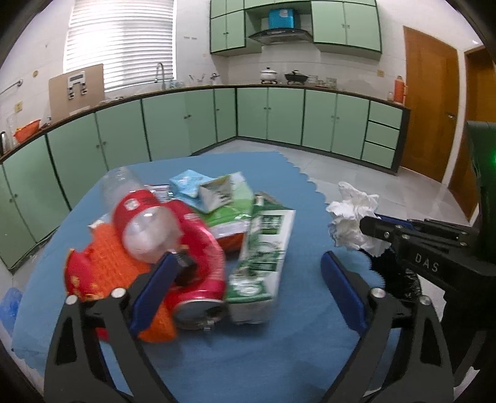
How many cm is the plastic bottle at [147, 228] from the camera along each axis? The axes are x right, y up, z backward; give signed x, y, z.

(-8.8, -2.2, -14.7)

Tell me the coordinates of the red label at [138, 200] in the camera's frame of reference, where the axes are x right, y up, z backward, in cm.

(-10.5, 0.3, -15.9)

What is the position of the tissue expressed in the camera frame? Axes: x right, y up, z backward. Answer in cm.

(11.5, -0.1, -18.0)

